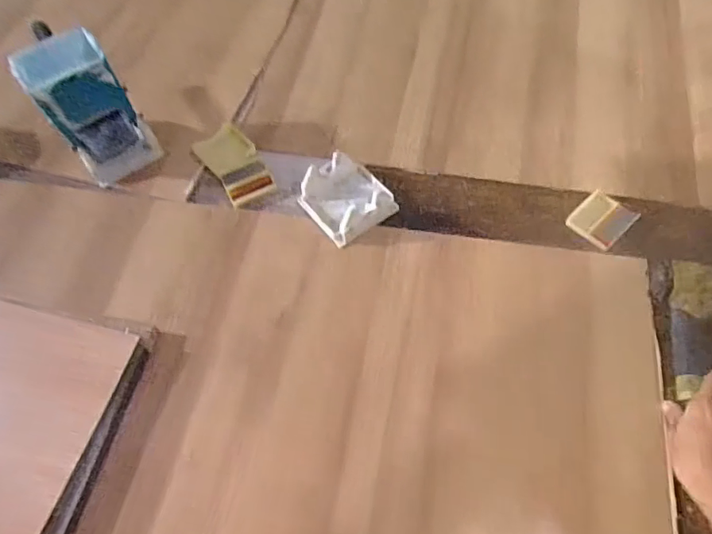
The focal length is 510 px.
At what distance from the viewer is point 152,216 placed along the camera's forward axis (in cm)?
71.9

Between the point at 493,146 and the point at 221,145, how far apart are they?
0.41m

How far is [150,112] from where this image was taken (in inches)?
29.91

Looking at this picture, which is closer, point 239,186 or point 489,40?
point 239,186

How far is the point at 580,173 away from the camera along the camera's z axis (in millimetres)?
720

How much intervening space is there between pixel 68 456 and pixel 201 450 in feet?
0.44

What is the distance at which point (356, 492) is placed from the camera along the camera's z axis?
54.4cm

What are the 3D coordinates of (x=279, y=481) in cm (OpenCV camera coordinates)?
(-8.4, 23.4, 55.2)

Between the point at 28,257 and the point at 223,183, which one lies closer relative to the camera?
the point at 28,257

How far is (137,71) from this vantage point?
2.571ft

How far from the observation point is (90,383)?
567 mm

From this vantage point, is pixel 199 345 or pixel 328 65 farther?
pixel 328 65

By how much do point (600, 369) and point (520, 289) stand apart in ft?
0.42

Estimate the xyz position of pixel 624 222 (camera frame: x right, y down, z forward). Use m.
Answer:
(0.357, -0.060, 0.672)

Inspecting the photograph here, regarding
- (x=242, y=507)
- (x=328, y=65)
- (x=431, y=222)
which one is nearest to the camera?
(x=242, y=507)

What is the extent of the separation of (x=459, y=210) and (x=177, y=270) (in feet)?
1.30

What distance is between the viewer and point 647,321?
61.1 centimetres

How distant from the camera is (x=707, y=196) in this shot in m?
0.69

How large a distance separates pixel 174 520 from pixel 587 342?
50.3cm

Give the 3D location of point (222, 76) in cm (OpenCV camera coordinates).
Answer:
(-22.1, -31.5, 83.6)

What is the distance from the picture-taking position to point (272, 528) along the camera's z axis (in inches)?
20.84

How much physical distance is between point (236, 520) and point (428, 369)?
266 mm

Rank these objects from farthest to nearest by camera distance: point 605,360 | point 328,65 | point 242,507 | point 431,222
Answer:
1. point 328,65
2. point 431,222
3. point 605,360
4. point 242,507
